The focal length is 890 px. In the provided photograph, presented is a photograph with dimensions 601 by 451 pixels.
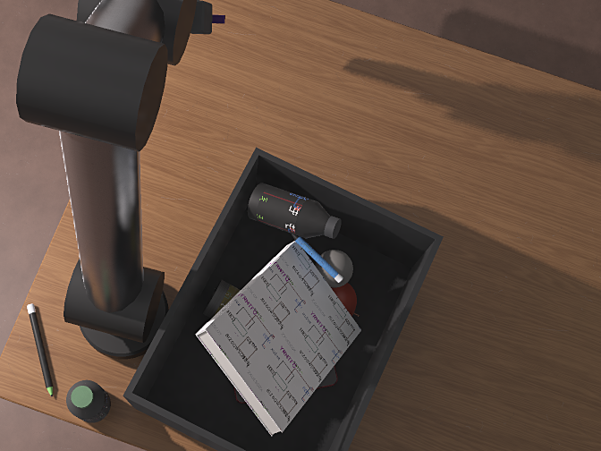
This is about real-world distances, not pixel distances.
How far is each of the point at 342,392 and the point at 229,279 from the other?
248mm

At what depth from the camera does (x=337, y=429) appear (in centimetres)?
136.0

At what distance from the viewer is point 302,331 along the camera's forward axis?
124.3cm

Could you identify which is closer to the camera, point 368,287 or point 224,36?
point 368,287

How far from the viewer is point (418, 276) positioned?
1.273m

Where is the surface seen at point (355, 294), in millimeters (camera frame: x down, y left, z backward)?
(106, -84, -1368)

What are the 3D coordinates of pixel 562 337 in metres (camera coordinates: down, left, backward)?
(0.179, -0.416, -1.435)

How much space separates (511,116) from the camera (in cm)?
154.2

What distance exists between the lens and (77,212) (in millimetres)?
1001

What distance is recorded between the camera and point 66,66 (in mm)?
794

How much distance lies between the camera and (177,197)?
4.754 feet

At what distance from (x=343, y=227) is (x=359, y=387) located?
25.0cm

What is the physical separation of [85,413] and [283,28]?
0.732 metres

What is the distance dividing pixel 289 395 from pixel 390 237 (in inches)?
12.41

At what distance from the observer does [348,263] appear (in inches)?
51.96

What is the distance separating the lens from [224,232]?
1.325 meters

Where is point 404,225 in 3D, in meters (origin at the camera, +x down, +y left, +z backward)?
(0.001, -0.150, -1.292)

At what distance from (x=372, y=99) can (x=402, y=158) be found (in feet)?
0.384

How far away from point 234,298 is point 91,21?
1.457 ft
